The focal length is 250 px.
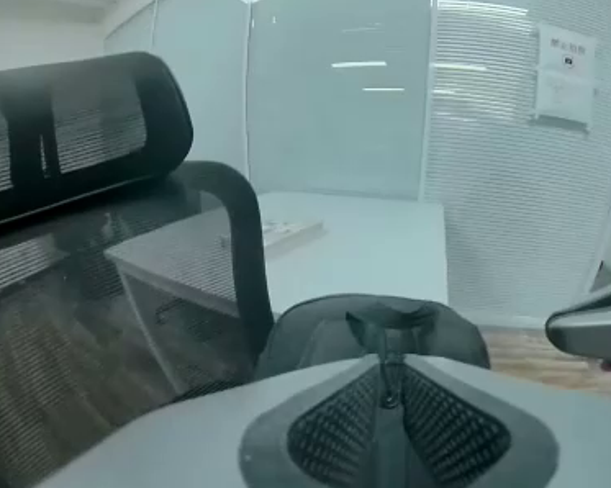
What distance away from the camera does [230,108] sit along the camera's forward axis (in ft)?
4.817

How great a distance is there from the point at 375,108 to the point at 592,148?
3.655 ft

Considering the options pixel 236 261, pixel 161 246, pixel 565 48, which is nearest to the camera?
pixel 161 246

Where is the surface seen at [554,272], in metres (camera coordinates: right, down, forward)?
(1.308, 0.179, 0.888)

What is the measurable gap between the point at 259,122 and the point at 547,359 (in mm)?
2180

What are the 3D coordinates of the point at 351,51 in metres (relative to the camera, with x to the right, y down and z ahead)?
(0.168, -0.959, 1.034)

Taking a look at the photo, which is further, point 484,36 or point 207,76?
point 207,76

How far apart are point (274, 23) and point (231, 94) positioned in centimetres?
48.1

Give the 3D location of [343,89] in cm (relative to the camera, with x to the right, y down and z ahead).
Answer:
(15.0, -78.4, 112.4)

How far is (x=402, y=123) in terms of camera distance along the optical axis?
1047mm

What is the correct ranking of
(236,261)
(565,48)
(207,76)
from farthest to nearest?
(207,76)
(565,48)
(236,261)

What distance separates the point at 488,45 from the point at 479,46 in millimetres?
49

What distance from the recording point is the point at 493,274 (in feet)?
3.497

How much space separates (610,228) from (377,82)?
1.465m

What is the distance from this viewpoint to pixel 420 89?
0.947 metres

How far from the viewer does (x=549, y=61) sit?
58.0cm

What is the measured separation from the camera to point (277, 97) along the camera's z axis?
130.4cm

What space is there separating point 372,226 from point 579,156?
1094 millimetres

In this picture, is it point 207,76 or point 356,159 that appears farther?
point 207,76

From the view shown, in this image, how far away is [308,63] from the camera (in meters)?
1.156

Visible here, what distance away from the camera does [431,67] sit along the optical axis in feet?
2.898

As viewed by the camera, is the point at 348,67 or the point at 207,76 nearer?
the point at 348,67

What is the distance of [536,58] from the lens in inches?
24.14
